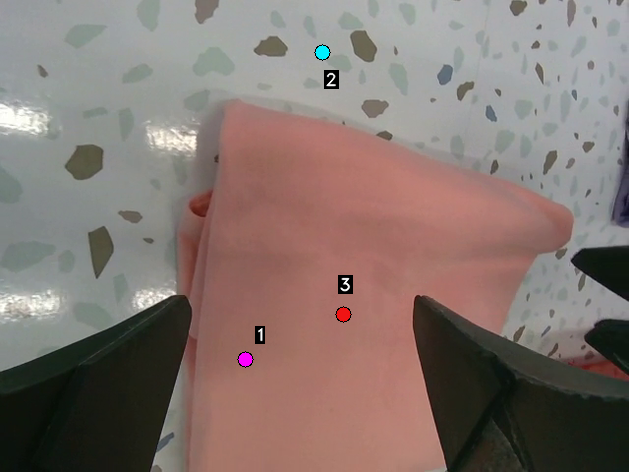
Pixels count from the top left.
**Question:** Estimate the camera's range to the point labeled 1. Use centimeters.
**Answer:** It's 22.4 centimetres away.

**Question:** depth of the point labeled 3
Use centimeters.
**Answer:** 24.6 centimetres from the camera.

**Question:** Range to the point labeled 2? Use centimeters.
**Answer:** Approximately 22.9 centimetres.

